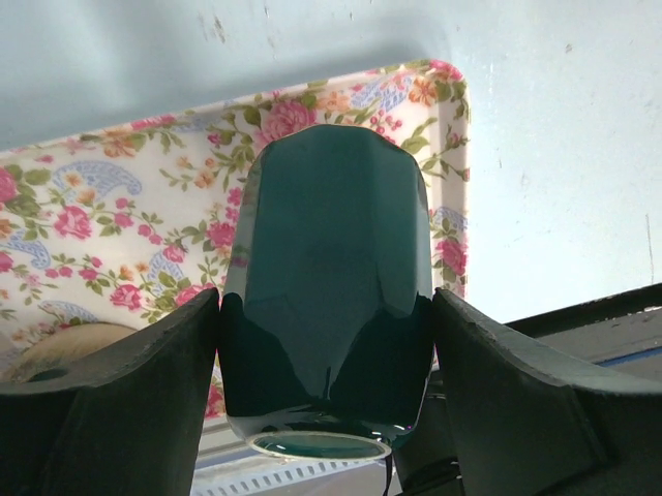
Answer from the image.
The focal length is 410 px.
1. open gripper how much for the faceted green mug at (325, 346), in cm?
Maybe 6.9 centimetres.
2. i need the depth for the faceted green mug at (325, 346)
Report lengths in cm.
The camera is 11.3 centimetres from the faceted green mug at (325, 346).
